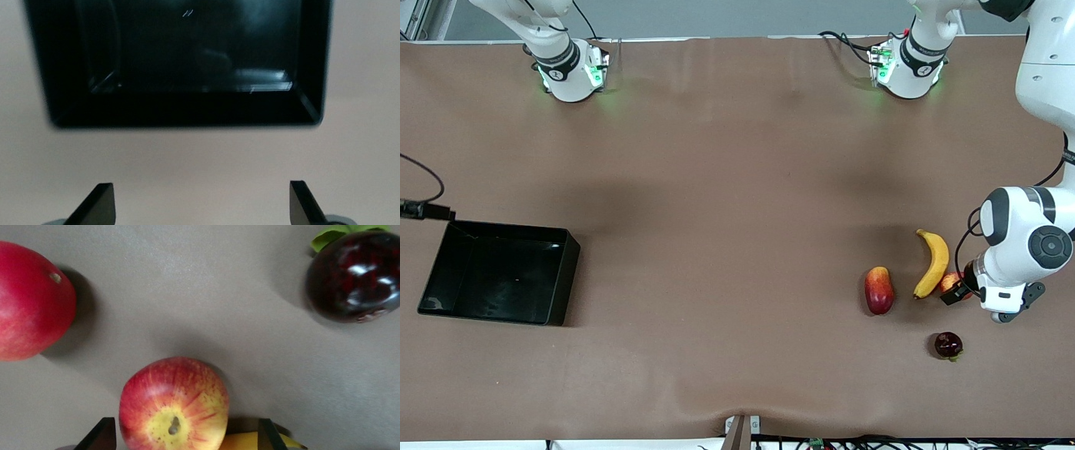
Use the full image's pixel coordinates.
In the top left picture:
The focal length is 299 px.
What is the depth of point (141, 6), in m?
0.40
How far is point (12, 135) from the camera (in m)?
0.47
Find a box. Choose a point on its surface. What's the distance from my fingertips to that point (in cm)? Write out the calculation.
Where the fingertips would meet: at (202, 186), depth ≈ 16.4 cm
Box: at (316, 31), depth ≈ 35.9 cm
Ahead = object depth - fingertip depth = 35.9 - 16.4 = 19.5 cm
Right of the fingertips ≈ 12.5 cm
Down from the fingertips ≈ -11.6 cm
Distance = √(ahead² + right² + down²) = √(19.5² + 12.5² + (-11.6)²) = 25.9 cm
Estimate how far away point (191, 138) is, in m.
0.47
